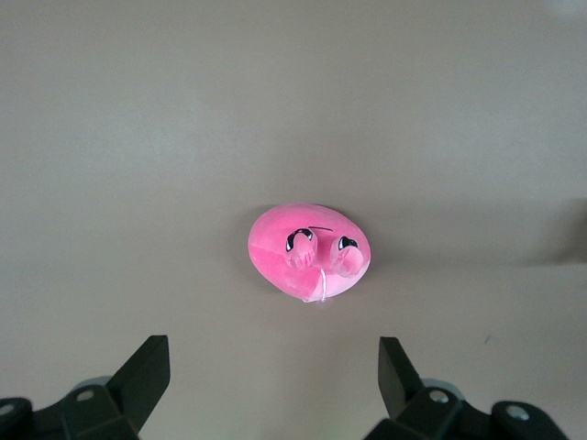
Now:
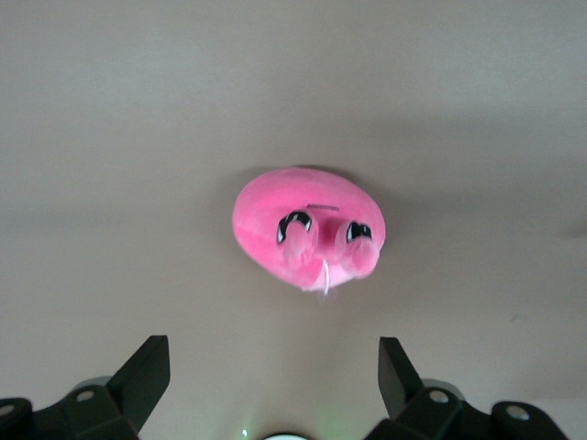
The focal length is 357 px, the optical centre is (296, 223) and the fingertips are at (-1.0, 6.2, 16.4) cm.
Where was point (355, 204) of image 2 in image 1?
[345, 228]
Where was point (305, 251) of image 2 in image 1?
[308, 253]
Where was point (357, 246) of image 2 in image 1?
[346, 251]
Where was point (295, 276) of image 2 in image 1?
[298, 286]
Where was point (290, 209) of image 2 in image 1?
[296, 228]
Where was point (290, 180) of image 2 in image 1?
[295, 209]
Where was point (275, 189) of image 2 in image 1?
[284, 215]
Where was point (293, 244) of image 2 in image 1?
[298, 248]
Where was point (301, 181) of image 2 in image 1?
[304, 210]
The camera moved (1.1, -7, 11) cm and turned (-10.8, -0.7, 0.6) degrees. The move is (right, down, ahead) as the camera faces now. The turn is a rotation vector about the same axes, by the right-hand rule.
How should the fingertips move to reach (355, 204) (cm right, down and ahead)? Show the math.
In image 1: (345, 228)
Lens distortion: small
With the camera's turn undone = (345, 228) rotated by (10.8, 0.7, -0.6) degrees = (350, 159)
Parallax in y = 159 − 204 = -45 px
Pixels from centre = 159 − 223 = -64 px
Depth = (focal length × move down − pixels from centre × move ahead) / parallax = (357 × (-7) − (-64) × 11) / (-45) = (-2499 − (-704)) / (-45) = -1795 / (-45) = 39.9 cm
Right of the camera = (x − centre x) × depth / focal length = (355 − 296) × 39.9 / 357 = 6.6 cm
Down from the camera = (y − centre y) × depth / focal length = (204 − 223) × 39.9 / 357 = -2.1 cm
From the fingertips = (right, down, depth) − fingertips = (6.6, -2.1, 39.9) − (-1.0, 6.2, 16.4) = (7.6, -8.3, 23.5) cm
Between the fingers? no
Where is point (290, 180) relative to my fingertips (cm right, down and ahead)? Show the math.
In image 1: (295, 209)
Lens distortion: small
With the camera's turn undone = (295, 209) rotated by (10.8, 0.7, -0.6) degrees = (299, 140)
Parallax in y = 140 − 180 = -40 px
Pixels from centre = 140 − 223 = -83 px
Depth = (focal length × move down − pixels from centre × move ahead) / parallax = (357 × (-7) − (-83) × 11) / (-40) = (-2499 − (-913)) / (-40) = -1586 / (-40) = 39.6 cm
Right of the camera = (x − centre x) × depth / focal length = (290 − 296) × 39.6 / 357 = -0.7 cm
Down from the camera = (y − centre y) × depth / focal length = (180 − 223) × 39.6 / 357 = -4.8 cm
From the fingertips = (right, down, depth) − fingertips = (-0.7, -4.8, 39.6) − (-1.0, 6.2, 16.4) = (0.3, -11.0, 23.2) cm
Between the fingers? no
